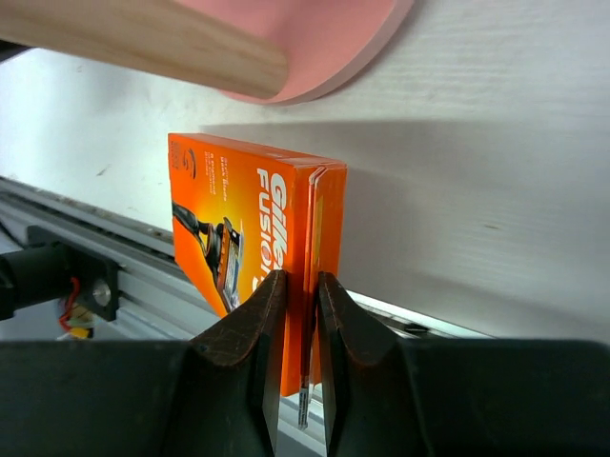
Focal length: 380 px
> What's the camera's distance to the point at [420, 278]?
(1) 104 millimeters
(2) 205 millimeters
2
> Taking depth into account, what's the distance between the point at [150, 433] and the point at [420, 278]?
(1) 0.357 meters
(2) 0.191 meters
2
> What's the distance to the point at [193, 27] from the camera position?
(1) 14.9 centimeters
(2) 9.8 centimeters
1
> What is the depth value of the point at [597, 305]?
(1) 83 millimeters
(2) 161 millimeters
2
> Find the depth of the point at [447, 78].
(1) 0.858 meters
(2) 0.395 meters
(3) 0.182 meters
3
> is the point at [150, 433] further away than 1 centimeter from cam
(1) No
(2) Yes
2
